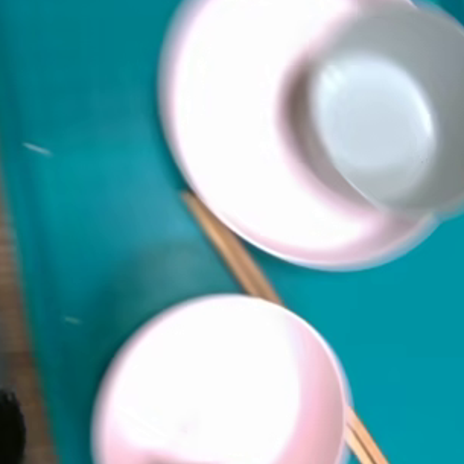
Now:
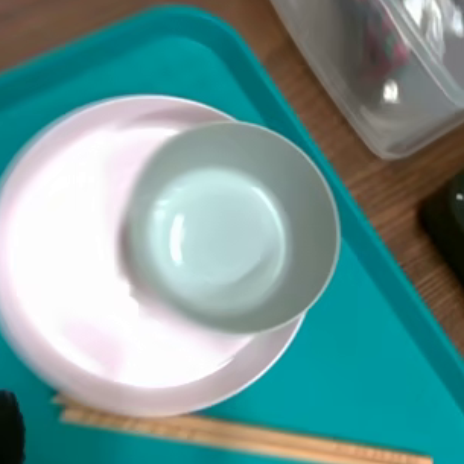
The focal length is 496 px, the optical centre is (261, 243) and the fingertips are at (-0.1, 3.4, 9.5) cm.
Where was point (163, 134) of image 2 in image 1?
[346, 8]
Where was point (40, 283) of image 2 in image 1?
[205, 95]
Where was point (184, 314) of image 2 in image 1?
[321, 180]
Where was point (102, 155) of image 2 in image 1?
[297, 4]
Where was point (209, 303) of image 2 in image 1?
[348, 178]
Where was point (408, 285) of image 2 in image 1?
out of view
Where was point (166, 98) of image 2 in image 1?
out of view
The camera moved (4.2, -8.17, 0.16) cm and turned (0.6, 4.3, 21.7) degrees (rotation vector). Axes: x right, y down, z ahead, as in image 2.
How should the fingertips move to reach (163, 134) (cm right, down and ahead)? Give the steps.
Same point in image 1: (346, 8)
Lens distortion: small
With the camera's turn undone = (346, 8) rotated by (-0.6, -4.3, -21.7) degrees = (218, 7)
Disparity in y = 7 - 134 = -127 px
Pixels from centre = 7 - 243 = -236 px
Depth = (focal length * move down - pixels from centre * move ahead) / disparity = (496 * (-8.17) - (-236) * 0.16) / (-127) = (-4052.32 - (-37.76)) / (-127) = -4014.56 / (-127) = 31.6 cm
Right of the camera = (x - centre x) * depth / focal length = (163 - 261) * 31.6 / 496 = -6.2 cm
Down from the camera = (y - centre y) * depth / focal length = (134 - 243) * 31.6 / 496 = -6.9 cm
Offset = (right, down, depth) - fingertips = (-6.2, -6.9, 31.6) - (-0.1, 3.4, 9.5) = (-6.1, -10.3, 22.1) cm
Between the fingers? no
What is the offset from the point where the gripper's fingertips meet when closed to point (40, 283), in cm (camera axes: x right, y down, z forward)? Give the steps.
Same point in image 1: (205, 95)
Lens distortion: small
With the camera's turn undone = (205, 95) rotated by (-0.6, -4.3, -21.7) degrees = (117, 137)
Disparity in y = 137 - 283 = -146 px
Pixels from centre = 137 - 243 = -106 px
Depth = (focal length * move down - pixels from centre * move ahead) / disparity = (496 * (-8.17) - (-106) * 0.16) / (-146) = (-4052.32 - (-16.96)) / (-146) = -4035.36 / (-146) = 27.6 cm
Right of the camera = (x - centre x) * depth / focal length = (40 - 261) * 27.6 / 496 = -12.3 cm
Down from the camera = (y - centre y) * depth / focal length = (283 - 243) * 27.6 / 496 = 2.2 cm
Offset = (right, down, depth) - fingertips = (-12.3, 2.2, 27.6) - (-0.1, 3.4, 9.5) = (-12.2, -1.2, 18.1) cm
Between the fingers? no
